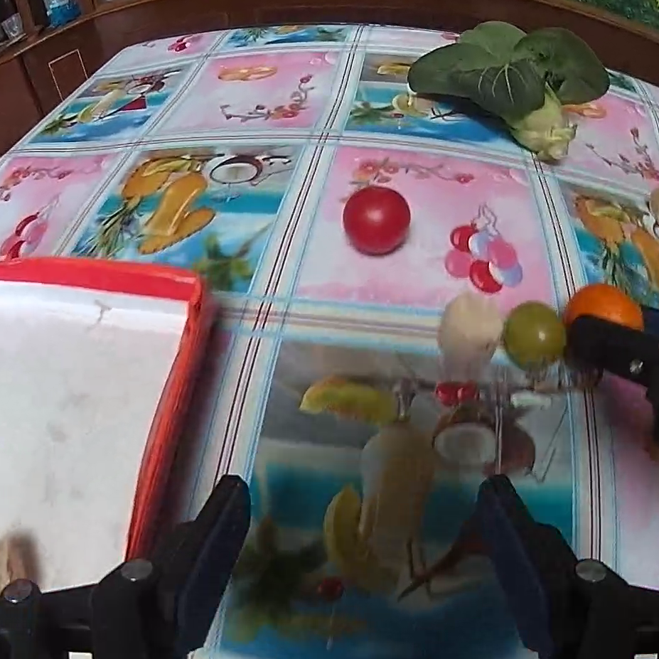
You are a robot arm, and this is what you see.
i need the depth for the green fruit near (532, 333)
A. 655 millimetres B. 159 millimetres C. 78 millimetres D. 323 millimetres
B.

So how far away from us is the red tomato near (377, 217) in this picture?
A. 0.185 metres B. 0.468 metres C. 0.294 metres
A.

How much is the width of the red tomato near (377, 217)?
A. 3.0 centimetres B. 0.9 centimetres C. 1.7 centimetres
A.

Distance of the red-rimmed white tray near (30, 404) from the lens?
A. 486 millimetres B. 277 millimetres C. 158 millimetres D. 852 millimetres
C.

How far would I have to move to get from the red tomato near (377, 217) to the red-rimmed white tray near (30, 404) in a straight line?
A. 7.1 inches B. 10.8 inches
A.

